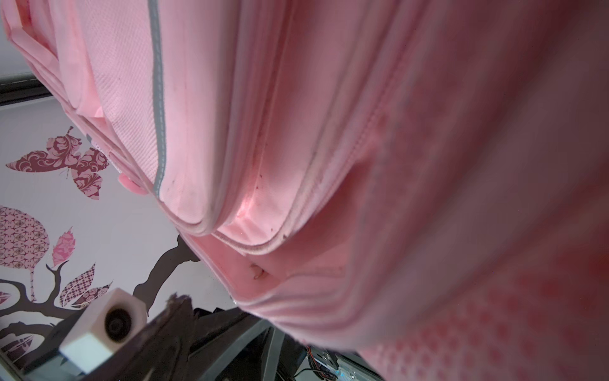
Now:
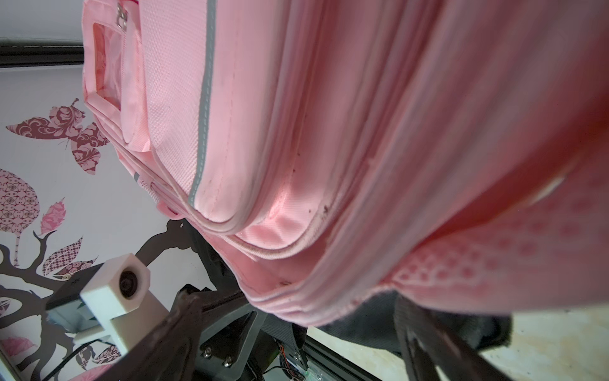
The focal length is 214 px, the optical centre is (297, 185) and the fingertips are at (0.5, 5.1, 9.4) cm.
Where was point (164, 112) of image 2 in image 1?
[114, 84]
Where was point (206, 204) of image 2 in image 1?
[172, 201]
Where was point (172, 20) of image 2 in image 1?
out of view
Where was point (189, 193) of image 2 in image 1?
[153, 182]
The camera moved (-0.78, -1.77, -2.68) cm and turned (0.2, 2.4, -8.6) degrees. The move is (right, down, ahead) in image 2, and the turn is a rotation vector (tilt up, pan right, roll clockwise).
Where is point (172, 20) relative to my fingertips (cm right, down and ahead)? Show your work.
Match in image 1: out of view, so can't triangulate
Depth by eye ≈ 11.5 cm
Right of the camera ≈ -6.8 cm
Down from the camera ≈ -8.3 cm
Offset = (right, down, depth) - fingertips = (-6.8, -8.3, 11.5) - (0.5, 5.1, 9.4) = (-7.3, -13.4, 2.1) cm
Between the fingers? no
